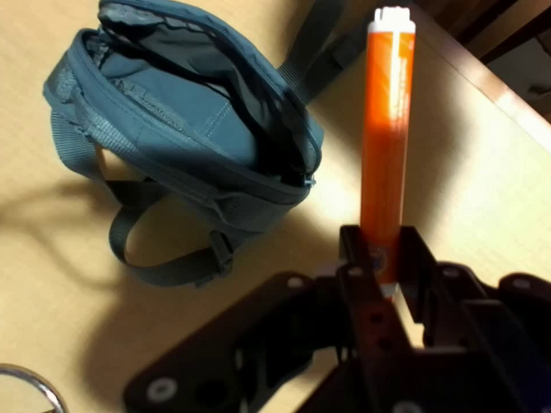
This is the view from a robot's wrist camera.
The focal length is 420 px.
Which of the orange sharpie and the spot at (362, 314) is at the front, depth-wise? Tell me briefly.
Should be the spot at (362, 314).
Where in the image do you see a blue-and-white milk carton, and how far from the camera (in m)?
I don't see a blue-and-white milk carton.
